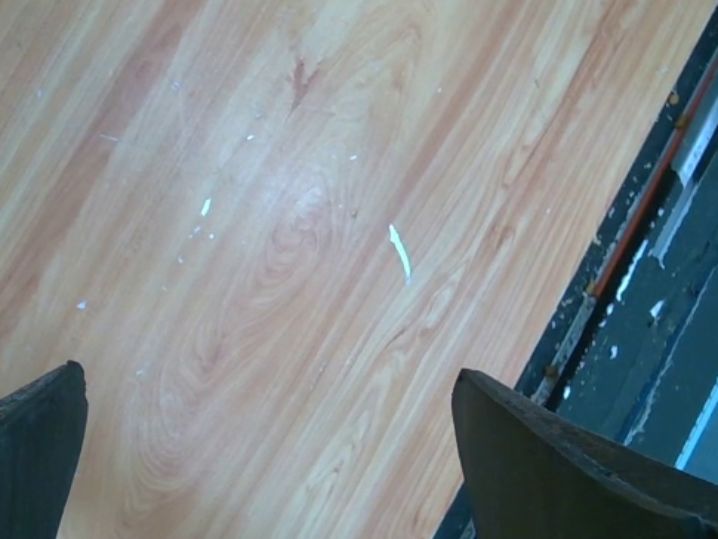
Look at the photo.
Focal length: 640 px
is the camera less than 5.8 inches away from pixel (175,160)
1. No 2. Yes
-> 1
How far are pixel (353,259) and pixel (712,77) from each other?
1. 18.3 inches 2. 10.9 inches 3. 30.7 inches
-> 2
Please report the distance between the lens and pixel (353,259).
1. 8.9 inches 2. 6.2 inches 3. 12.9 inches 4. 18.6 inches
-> 3
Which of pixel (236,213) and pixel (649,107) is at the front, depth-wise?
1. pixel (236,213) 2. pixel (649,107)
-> 1
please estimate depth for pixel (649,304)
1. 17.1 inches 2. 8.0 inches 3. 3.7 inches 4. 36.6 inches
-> 1
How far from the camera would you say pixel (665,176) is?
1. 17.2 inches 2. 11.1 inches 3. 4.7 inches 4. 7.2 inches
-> 1
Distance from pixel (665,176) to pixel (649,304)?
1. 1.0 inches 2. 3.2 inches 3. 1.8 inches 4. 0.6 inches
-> 2
